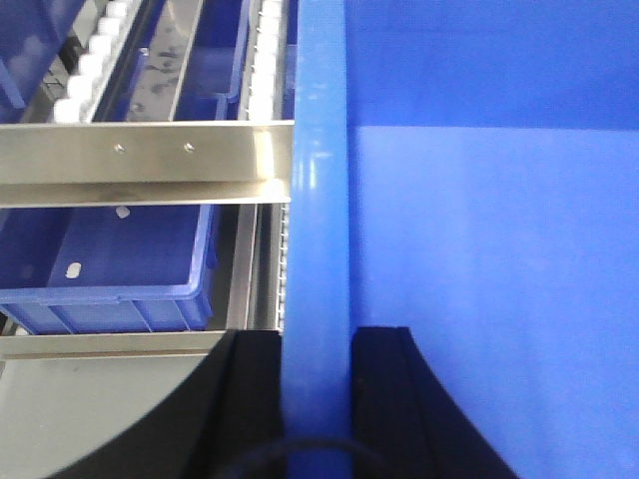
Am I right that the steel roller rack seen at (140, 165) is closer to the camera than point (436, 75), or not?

No.

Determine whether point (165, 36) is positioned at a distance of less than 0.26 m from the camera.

No.

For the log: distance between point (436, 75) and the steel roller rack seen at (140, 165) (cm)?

25.1 cm.

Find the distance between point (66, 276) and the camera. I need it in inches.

38.5 in.

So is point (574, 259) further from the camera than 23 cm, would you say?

Yes.

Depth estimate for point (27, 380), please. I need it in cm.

106.5 cm.

